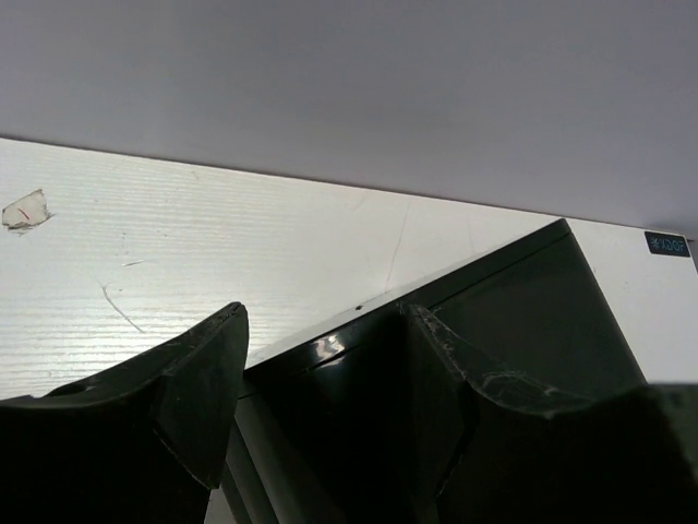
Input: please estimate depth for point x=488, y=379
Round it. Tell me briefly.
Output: Point x=488, y=379 appears at a camera distance of 0.08m.
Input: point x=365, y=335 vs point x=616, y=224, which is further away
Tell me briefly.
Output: Of the pair point x=365, y=335 and point x=616, y=224, the one farther out is point x=616, y=224.
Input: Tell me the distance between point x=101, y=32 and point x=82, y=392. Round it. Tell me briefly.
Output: From point x=101, y=32 to point x=82, y=392 it is 0.20m.
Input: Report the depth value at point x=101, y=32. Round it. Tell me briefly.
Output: Point x=101, y=32 has a depth from the camera of 0.21m.
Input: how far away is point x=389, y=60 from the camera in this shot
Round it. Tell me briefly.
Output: Point x=389, y=60 sits 0.24m from the camera.
